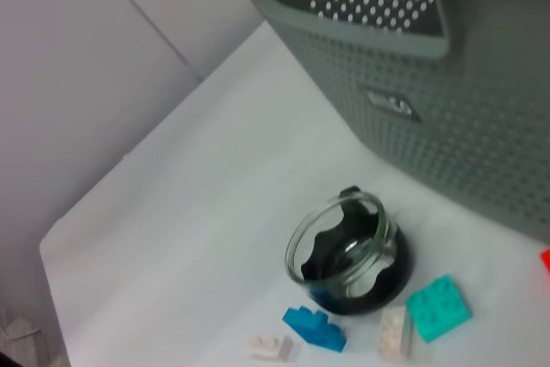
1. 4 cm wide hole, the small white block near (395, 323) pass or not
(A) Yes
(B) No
A
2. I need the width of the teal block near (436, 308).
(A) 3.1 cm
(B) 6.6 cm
A
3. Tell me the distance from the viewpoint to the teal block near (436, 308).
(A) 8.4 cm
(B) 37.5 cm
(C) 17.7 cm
B
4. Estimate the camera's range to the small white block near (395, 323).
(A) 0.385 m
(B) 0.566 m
A
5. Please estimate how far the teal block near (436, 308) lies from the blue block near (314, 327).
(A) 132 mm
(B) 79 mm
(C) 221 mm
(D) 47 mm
B
